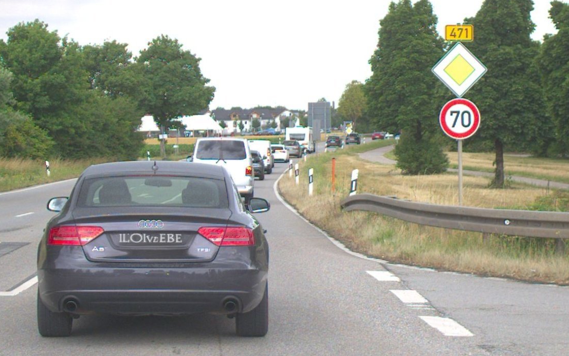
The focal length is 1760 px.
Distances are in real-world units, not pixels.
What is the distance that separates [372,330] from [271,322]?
1519mm

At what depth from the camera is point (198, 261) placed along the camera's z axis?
12.8 meters

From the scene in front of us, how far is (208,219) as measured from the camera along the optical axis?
42.1 feet

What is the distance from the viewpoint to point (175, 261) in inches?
505

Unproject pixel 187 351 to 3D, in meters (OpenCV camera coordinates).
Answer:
(-0.73, 1.29, 13.20)

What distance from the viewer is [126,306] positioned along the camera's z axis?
12703 mm

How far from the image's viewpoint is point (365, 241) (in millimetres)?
28063

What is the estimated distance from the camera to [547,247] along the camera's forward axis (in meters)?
21.4

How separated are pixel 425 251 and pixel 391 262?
47 centimetres

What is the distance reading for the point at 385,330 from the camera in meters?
14.6

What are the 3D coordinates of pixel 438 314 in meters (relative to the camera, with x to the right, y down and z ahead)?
(1.42, 1.24, 16.25)

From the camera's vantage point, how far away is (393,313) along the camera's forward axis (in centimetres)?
1617

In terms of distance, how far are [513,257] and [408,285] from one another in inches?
86.0

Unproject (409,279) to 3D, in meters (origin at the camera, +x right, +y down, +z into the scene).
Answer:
(1.43, 1.16, 20.26)

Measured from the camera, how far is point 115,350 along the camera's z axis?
13.1 metres

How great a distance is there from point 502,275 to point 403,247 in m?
4.06

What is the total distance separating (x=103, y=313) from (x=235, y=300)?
980mm
